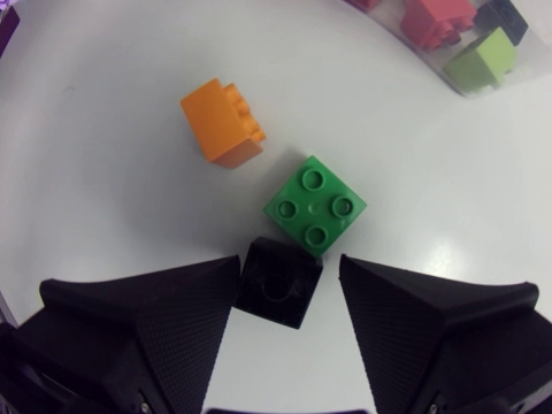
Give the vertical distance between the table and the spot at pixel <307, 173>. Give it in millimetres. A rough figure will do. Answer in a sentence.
Its height is 19 mm.
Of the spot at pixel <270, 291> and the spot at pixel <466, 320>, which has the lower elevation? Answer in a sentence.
The spot at pixel <270, 291> is lower.
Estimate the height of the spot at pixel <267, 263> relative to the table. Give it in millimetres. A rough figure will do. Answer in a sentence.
It's 20 mm up.
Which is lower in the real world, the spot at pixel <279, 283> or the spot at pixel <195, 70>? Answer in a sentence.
It's the spot at pixel <195, 70>.
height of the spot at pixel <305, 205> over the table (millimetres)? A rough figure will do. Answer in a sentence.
Its height is 18 mm.
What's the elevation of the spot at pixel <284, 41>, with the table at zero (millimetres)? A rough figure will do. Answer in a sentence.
It's 0 mm up.
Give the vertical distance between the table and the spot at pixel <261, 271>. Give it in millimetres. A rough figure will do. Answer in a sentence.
It's 20 mm up.
